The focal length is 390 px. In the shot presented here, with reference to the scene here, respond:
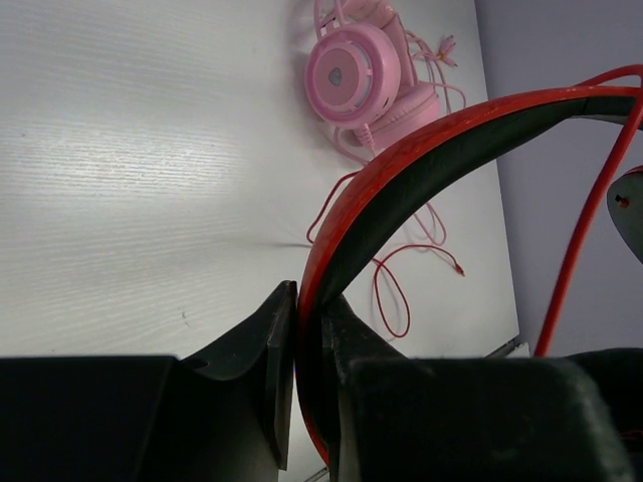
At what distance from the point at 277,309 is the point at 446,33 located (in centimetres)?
73.2

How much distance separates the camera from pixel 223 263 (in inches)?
13.85

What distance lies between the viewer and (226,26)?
0.376 m

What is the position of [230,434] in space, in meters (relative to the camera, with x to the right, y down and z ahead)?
(-0.013, 0.026, 0.053)

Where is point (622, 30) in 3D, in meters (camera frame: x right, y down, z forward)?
(0.484, -0.351, 0.634)

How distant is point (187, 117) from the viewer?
341 mm

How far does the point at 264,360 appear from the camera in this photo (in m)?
0.075

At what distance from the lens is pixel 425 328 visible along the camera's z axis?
0.560 m

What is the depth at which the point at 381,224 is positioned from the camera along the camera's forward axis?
11.0 centimetres

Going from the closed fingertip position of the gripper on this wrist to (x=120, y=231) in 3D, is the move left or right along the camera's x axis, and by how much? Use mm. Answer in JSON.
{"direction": "left", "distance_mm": 149}

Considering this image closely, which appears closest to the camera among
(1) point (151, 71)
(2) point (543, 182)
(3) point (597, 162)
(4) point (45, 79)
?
(4) point (45, 79)

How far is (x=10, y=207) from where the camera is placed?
9.88 inches

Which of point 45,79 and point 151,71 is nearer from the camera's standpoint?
point 45,79

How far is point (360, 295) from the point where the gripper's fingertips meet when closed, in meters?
0.329

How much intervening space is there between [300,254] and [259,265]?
5.4 centimetres

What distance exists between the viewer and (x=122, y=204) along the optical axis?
29.8cm

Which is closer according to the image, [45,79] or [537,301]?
[45,79]

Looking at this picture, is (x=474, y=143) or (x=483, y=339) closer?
(x=474, y=143)

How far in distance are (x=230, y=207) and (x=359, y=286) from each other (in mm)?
188

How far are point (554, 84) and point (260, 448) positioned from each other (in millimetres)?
842

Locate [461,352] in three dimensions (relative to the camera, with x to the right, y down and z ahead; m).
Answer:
(0.218, 0.169, 0.623)

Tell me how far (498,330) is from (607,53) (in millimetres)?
506

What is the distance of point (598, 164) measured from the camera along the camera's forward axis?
677 mm

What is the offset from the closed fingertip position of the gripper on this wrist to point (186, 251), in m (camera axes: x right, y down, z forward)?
(-0.110, -0.012, 0.180)

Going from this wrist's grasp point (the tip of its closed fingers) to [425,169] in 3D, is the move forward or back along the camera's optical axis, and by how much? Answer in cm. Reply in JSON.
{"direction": "back", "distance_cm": 4.3}

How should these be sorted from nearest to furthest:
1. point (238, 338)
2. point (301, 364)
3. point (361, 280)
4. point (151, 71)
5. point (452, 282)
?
1. point (238, 338)
2. point (301, 364)
3. point (151, 71)
4. point (361, 280)
5. point (452, 282)

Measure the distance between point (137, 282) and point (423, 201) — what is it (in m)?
0.259
